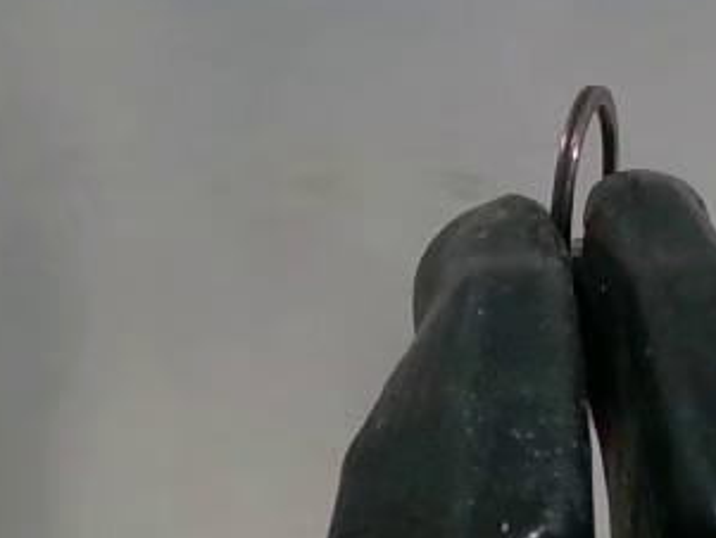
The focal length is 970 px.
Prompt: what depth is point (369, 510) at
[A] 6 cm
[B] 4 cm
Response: [A] 6 cm

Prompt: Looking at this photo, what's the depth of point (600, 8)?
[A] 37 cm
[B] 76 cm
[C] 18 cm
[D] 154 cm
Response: [A] 37 cm

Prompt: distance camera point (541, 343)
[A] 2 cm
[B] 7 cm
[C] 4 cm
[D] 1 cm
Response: [B] 7 cm

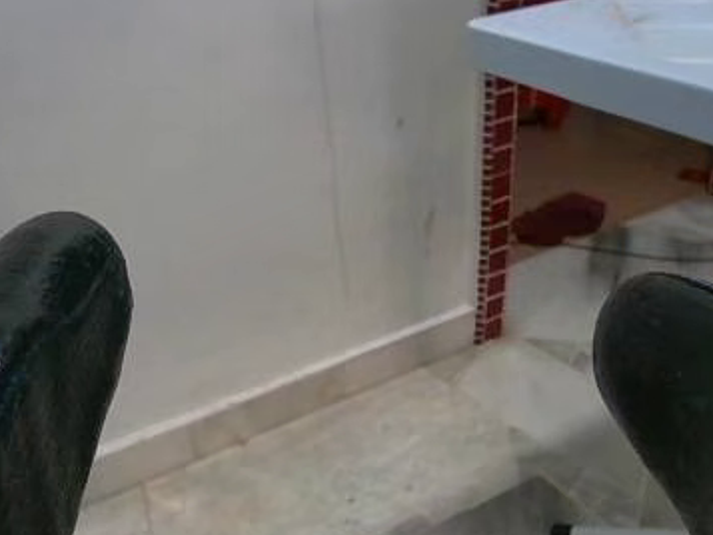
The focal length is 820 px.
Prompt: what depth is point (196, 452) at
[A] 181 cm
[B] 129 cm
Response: [B] 129 cm

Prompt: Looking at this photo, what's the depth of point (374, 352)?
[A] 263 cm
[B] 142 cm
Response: [B] 142 cm

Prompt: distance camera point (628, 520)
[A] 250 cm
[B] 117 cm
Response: [B] 117 cm

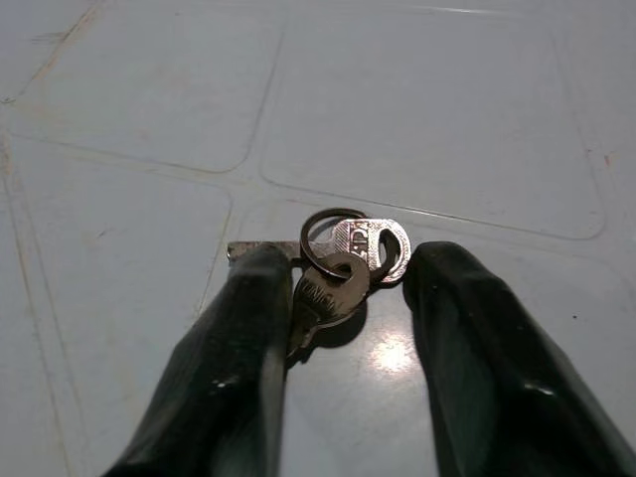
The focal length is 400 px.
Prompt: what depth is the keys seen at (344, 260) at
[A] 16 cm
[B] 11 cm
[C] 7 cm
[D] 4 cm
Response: [B] 11 cm

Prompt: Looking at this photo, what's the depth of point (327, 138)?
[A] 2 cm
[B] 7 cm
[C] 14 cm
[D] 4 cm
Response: [C] 14 cm

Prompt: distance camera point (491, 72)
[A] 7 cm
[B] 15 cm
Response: [B] 15 cm

